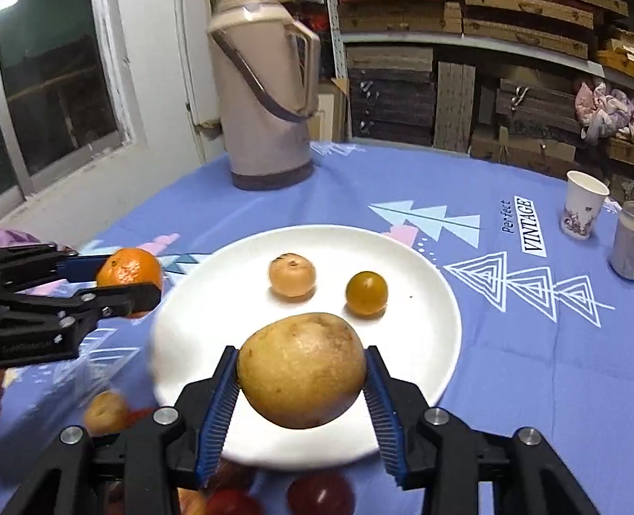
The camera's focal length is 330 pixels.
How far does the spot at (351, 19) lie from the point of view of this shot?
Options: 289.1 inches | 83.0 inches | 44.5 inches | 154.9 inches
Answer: 44.5 inches
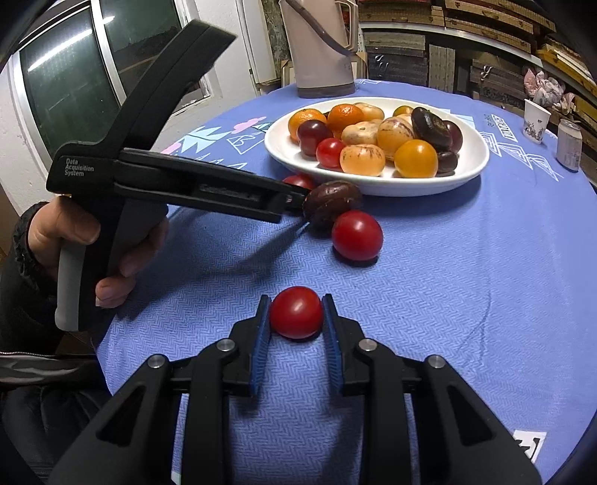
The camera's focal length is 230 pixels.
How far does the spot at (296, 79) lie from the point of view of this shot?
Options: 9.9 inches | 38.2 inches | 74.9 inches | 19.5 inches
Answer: 19.5 inches
